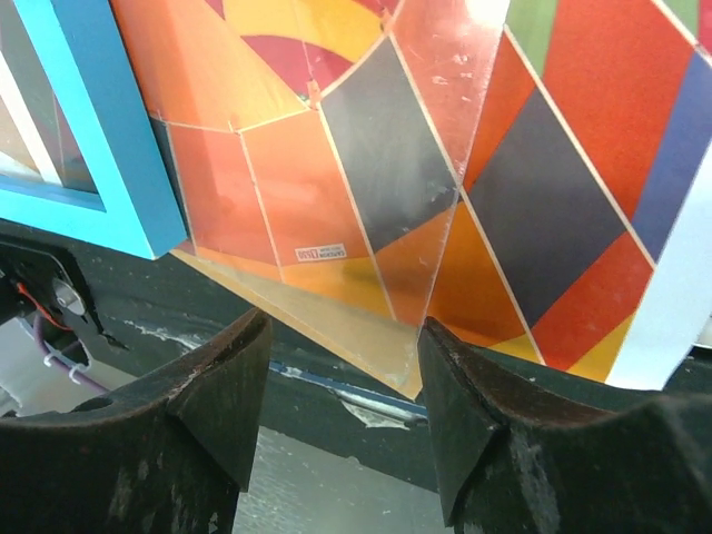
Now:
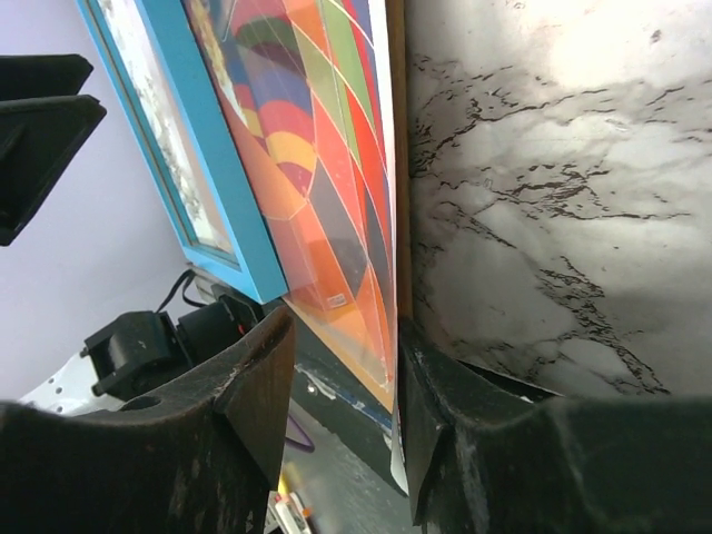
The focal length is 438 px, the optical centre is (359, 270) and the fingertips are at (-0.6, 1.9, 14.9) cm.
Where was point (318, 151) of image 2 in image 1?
[394, 28]
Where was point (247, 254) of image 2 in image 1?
[133, 184]
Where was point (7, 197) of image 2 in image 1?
out of view
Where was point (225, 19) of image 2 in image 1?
out of view
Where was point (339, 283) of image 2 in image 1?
[344, 230]
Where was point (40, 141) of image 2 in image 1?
out of view
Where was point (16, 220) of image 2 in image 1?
out of view
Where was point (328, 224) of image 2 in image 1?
[360, 147]
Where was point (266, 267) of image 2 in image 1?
[158, 203]
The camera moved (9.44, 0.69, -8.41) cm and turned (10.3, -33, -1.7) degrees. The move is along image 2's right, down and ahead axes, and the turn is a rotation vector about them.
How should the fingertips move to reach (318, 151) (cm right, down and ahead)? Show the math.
In image 1: (394, 28)
Lens distortion: small
With the camera's turn undone = (394, 28) rotated by (-10.3, 33, 1.7) degrees = (686, 84)
Parallax in x = 686 − 318 = 368 px
Pixels from centre = 686 − 359 = 327 px
Depth = (focal length × move right − pixels from centre × move ahead) / parallax = (438 × 9.44 − 327 × (-8.41)) / 368 = (4134.72 − (-2750.07)) / 368 = 6884.79 / 368 = 18.7 cm
Right of the camera = (x − centre x) × depth / focal length = (318 − 359) × 18.7 / 438 = -1.8 cm
Down from the camera = (y − centre y) × depth / focal length = (151 − 270) × 18.7 / 438 = -5.1 cm
Offset = (right, down, depth) − fingertips = (-1.8, -5.1, 18.7) − (-0.6, 1.9, 14.9) = (-1.2, -7.0, 3.8) cm
Between the fingers? no
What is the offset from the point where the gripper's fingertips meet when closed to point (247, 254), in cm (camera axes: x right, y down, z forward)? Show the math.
In image 1: (133, 184)
Lens distortion: small
With the camera's turn undone = (133, 184) rotated by (-10.3, 33, 1.7) degrees = (406, 268)
Parallax in x = 406 − 247 = 159 px
Pixels from centre = 406 − 359 = 47 px
Depth = (focal length × move right − pixels from centre × move ahead) / parallax = (438 × 9.44 − 47 × (-8.41)) / 159 = (4134.72 − (-395.27)) / 159 = 4529.99 / 159 = 28.5 cm
Right of the camera = (x − centre x) × depth / focal length = (247 − 359) × 28.5 / 438 = -7.3 cm
Down from the camera = (y − centre y) × depth / focal length = (254 − 270) × 28.5 / 438 = -1.0 cm
Offset = (right, down, depth) − fingertips = (-7.3, -1.0, 28.5) − (-0.6, 1.9, 14.9) = (-6.7, -2.9, 13.6) cm
Between the fingers? no
